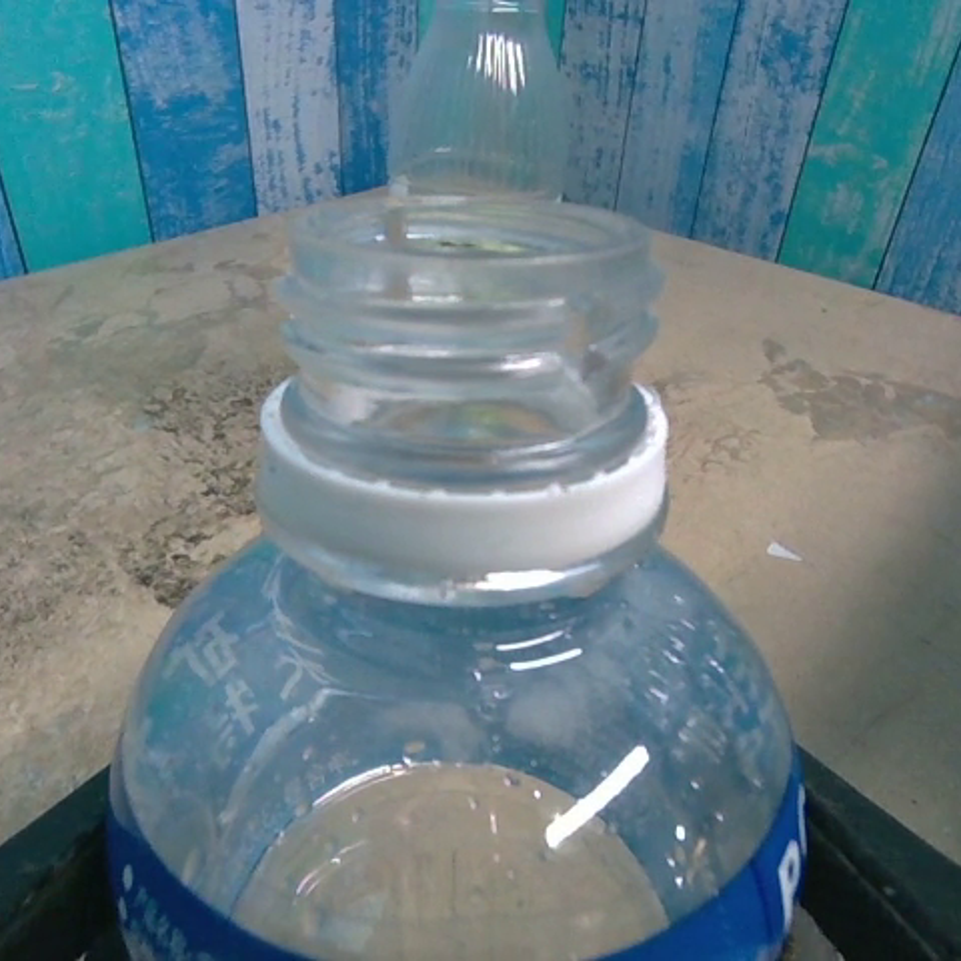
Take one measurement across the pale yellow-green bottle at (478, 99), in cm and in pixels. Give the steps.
Actual size ≈ 5.7 cm
Endpoints: (397, 99), (563, 99)
Apparent size = 563 - 397 = 166 px
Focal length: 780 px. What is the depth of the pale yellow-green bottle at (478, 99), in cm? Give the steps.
Depth = focal length · actual size / apparent size = 780 · 5.7 / 166 = 26.8 cm
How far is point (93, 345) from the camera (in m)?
0.42
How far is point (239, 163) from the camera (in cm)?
60.5
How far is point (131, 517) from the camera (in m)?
0.30
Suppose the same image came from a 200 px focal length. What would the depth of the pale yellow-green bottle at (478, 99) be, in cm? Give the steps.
Depth = focal length · actual size / apparent size = 200 · 5.7 / 166 = 6.9 cm
